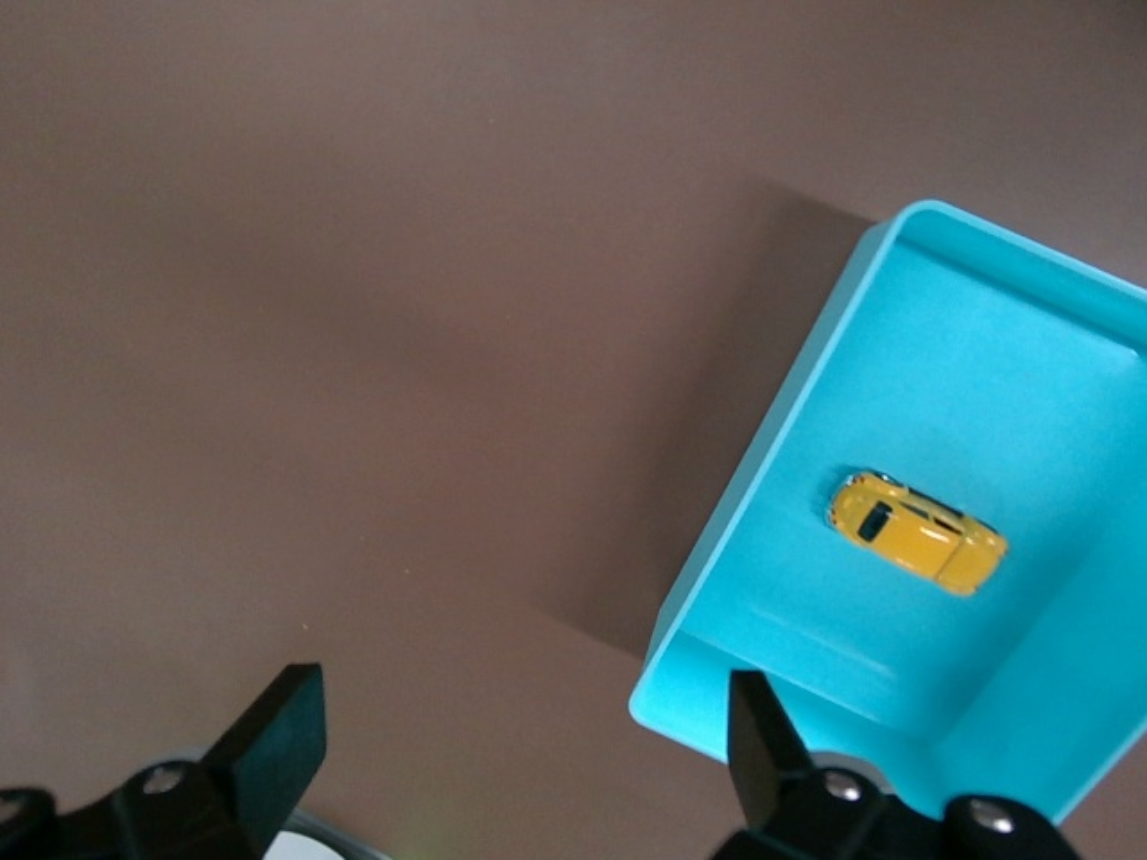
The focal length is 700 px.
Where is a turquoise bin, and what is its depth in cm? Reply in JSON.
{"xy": [970, 366], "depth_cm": 41.2}
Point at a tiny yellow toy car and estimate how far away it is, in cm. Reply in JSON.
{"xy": [882, 515], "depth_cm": 41.2}
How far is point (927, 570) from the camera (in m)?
0.414
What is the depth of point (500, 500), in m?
0.493
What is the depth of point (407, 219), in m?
0.447
